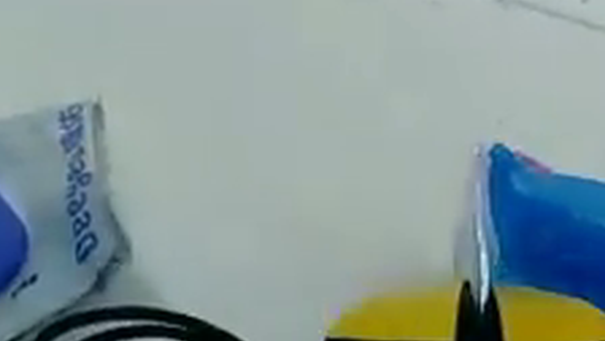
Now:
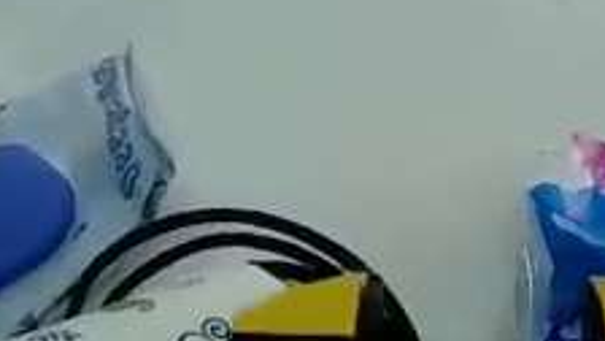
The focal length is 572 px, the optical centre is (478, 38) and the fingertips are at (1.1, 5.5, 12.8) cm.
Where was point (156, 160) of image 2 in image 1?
[113, 239]
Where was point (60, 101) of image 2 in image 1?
[25, 136]
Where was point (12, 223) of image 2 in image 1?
out of view
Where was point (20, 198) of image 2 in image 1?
out of view
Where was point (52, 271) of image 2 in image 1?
[0, 311]
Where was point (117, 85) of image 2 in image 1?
[82, 140]
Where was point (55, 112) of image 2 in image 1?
[18, 146]
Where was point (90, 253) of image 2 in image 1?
[39, 308]
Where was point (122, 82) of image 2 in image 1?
[88, 140]
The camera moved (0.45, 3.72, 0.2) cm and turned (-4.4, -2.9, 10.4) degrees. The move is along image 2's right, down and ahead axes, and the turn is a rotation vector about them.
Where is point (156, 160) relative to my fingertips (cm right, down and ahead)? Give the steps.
Same point in image 1: (113, 239)
Lens distortion: too large to triangulate
Estimated depth ≈ 17.6 cm
Right of the camera ≈ -11.4 cm
Down from the camera ≈ 4.3 cm
Offset = (right, down, depth) - fingertips = (-11.4, 4.3, 17.6) - (1.1, 5.5, 12.8) = (-12.5, -1.2, 4.8) cm
Between the fingers? no
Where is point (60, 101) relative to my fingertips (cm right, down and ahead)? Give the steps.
Same point in image 1: (25, 136)
Lens distortion: too large to triangulate
Estimated depth ≈ 22.0 cm
Right of the camera ≈ -20.1 cm
Down from the camera ≈ 3.0 cm
Offset = (right, down, depth) - fingertips = (-20.1, 3.0, 22.0) - (1.1, 5.5, 12.8) = (-21.2, -2.5, 9.2) cm
Between the fingers? no
